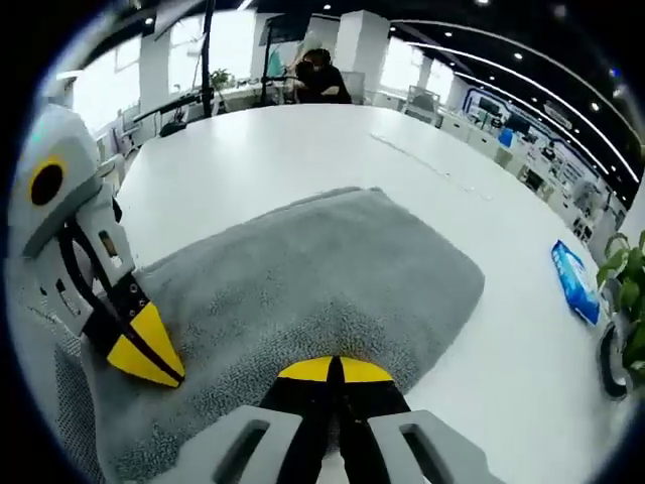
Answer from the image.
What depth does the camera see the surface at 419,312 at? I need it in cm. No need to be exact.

approx. 13 cm

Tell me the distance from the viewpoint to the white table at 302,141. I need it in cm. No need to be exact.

approx. 37 cm

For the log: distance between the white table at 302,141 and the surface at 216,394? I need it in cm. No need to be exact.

approx. 41 cm

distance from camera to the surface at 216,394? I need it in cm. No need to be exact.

approx. 9 cm

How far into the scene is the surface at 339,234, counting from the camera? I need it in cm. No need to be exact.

approx. 18 cm

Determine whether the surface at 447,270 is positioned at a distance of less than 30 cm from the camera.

yes

